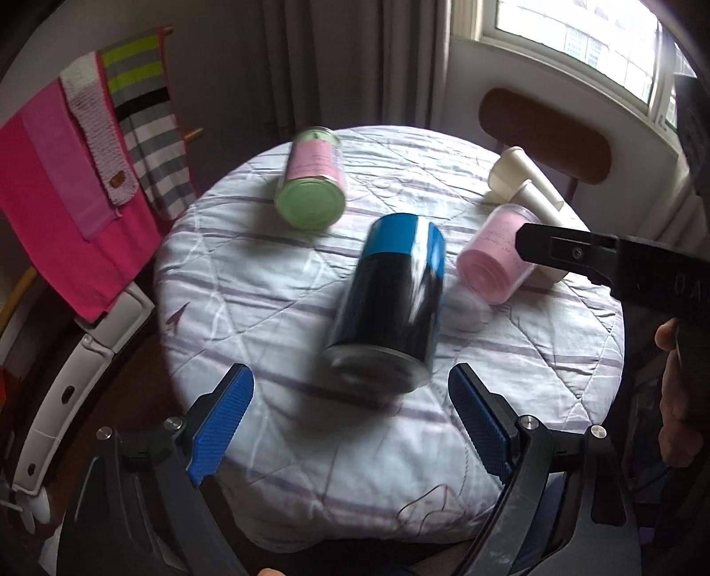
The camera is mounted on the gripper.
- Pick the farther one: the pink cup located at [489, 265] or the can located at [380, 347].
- The pink cup is further.
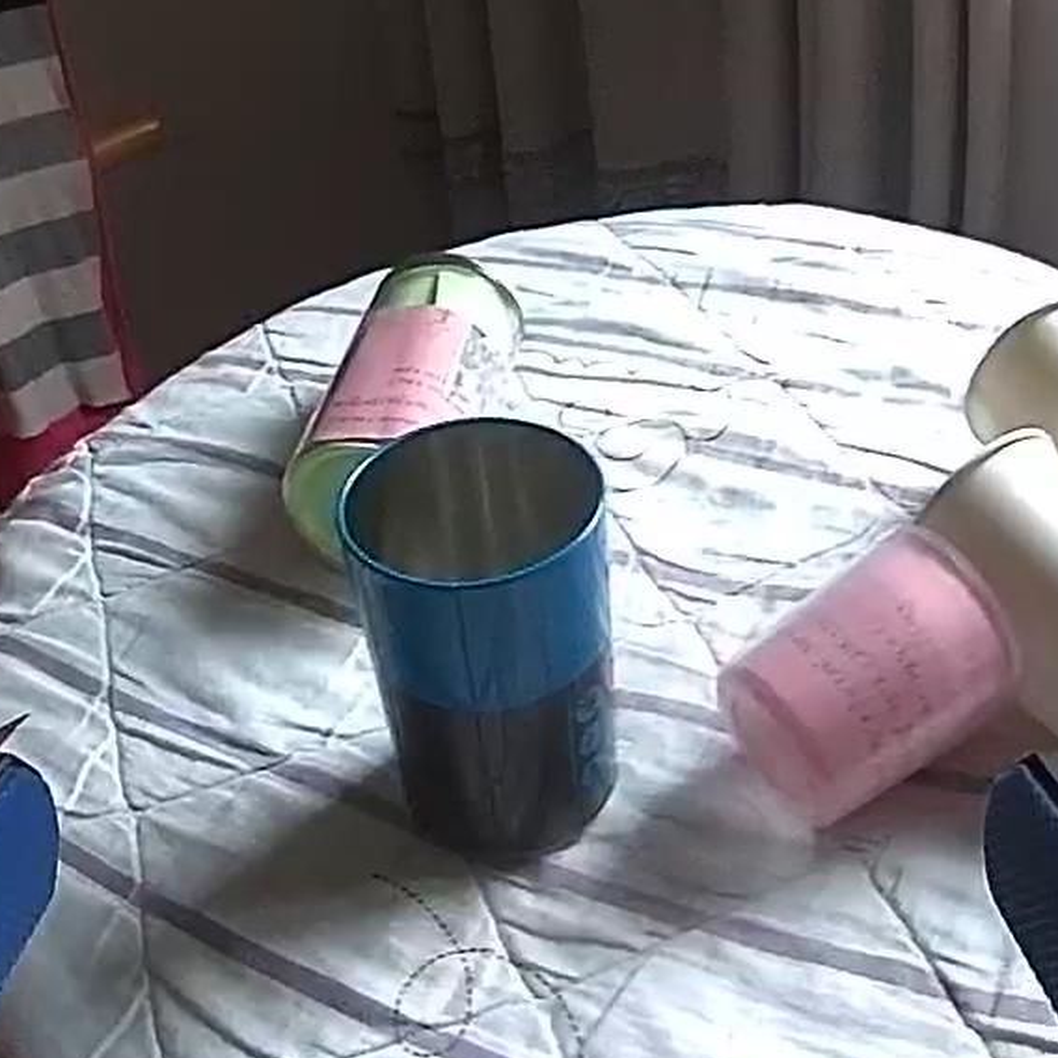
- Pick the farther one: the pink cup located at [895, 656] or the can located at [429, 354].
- The can is further.
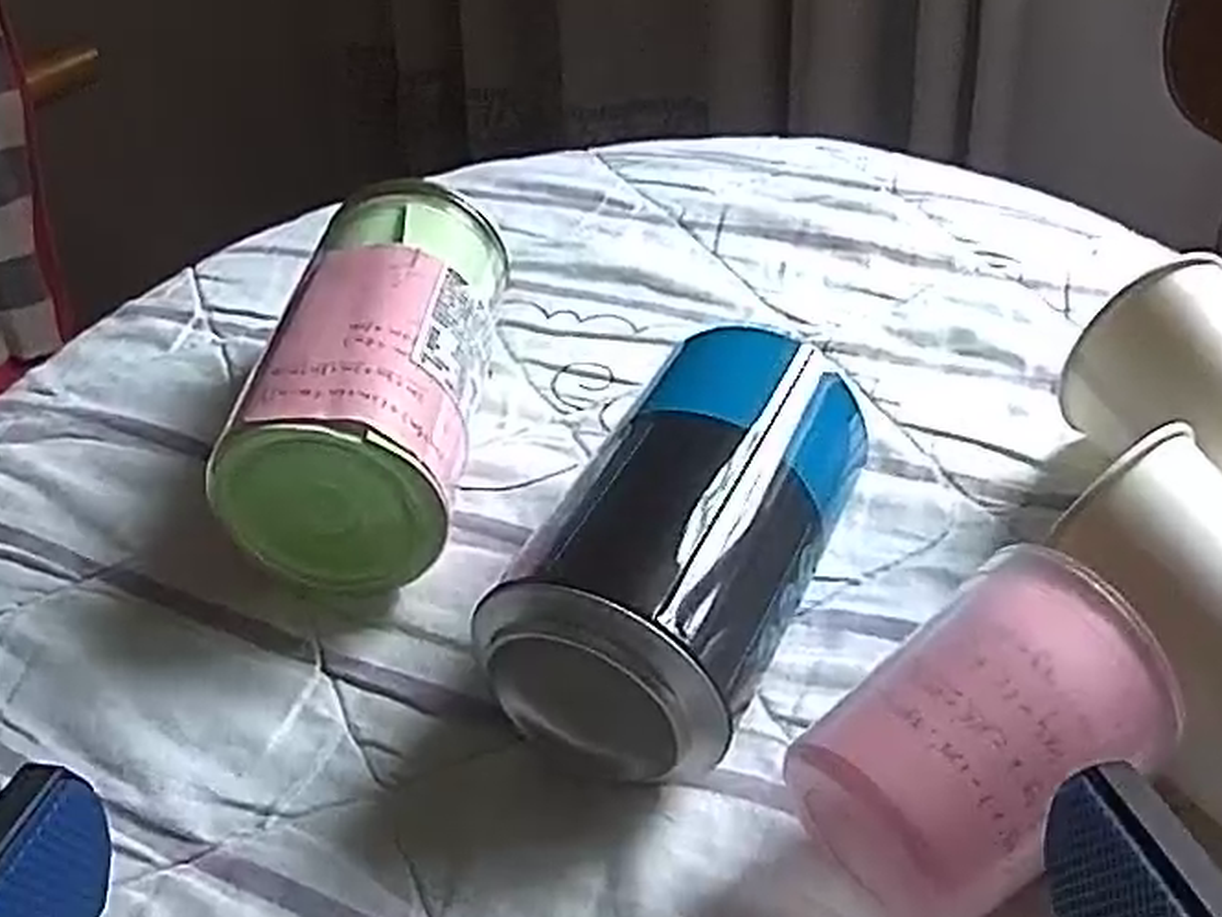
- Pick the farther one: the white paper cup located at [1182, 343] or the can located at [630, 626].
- The white paper cup is further.
